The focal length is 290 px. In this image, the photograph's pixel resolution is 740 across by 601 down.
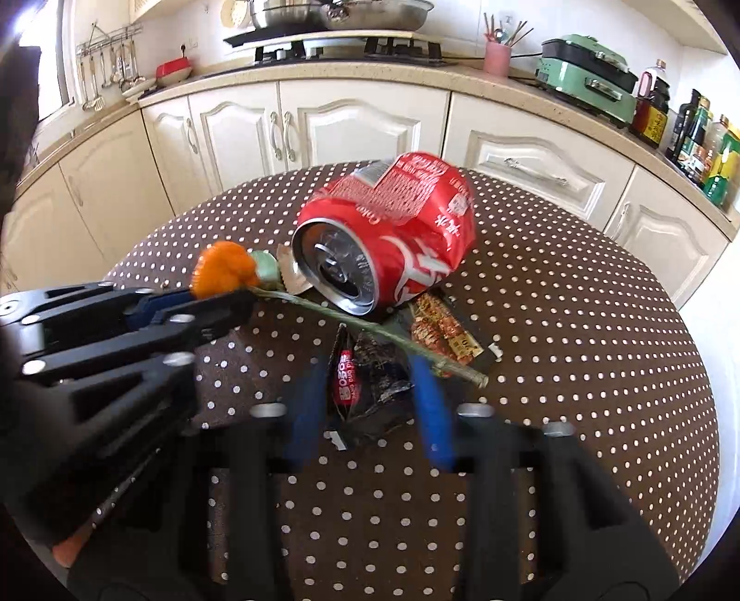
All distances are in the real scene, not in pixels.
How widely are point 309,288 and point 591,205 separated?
579 millimetres

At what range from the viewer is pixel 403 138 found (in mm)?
512

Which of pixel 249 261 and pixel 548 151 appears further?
pixel 548 151

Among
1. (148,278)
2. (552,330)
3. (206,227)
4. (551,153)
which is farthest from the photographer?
(551,153)

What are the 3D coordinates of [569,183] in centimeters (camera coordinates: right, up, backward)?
(38.6, 21.1, -42.2)

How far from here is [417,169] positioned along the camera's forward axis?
15.8 cm

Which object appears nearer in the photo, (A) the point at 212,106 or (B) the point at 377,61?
(B) the point at 377,61

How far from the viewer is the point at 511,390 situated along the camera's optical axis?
0.120 metres

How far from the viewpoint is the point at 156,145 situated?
2.575ft

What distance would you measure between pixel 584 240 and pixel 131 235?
1399 mm

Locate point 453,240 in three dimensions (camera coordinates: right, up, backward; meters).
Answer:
(0.044, 0.028, -0.145)

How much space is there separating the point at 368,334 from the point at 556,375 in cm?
10.3

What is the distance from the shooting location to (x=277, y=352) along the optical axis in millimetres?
131

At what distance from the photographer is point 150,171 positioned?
0.854 metres

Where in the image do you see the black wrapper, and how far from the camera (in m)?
(370, 384), 0.110 m

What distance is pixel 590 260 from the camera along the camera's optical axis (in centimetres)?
18.3

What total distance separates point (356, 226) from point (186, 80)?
1.454m

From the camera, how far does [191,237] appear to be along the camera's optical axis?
7.48 inches
